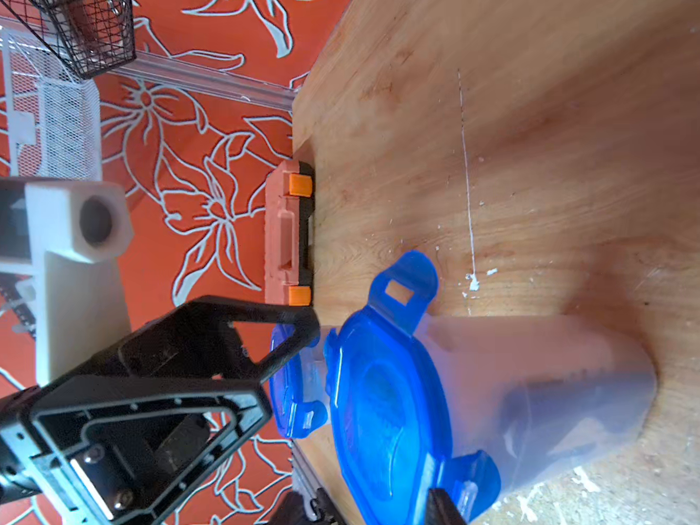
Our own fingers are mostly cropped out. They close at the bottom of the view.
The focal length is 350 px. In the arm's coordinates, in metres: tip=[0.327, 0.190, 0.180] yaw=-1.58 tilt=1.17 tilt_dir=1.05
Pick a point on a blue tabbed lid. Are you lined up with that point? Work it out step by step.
Blue tabbed lid: at (389, 403)
Where the gripper would land if lowered straight down: (475, 481)
Gap right in the image ~ -0.030 m
Gap up in the image ~ 0.018 m
Image right, in the arm's axes = (cos(yaw), sin(yaw)) = (cos(-1.58), sin(-1.58)) = (-0.009, -1.000)
Image up, in the arm's axes = (-sin(yaw), cos(yaw)) = (1.000, -0.009)
Move = gap right * image right + gap up * image up = -0.030 * (-0.009, -1.000) + 0.018 * (1.000, -0.009) = (0.018, 0.030) m
New position = tip + move = (0.327, 0.190) + (0.018, 0.030) = (0.345, 0.220) m
Distance to move = sqrt(0.018**2 + 0.030**2) = 0.035 m
Lined up (within 0.02 m)? 0.035 >= 0.02, so no
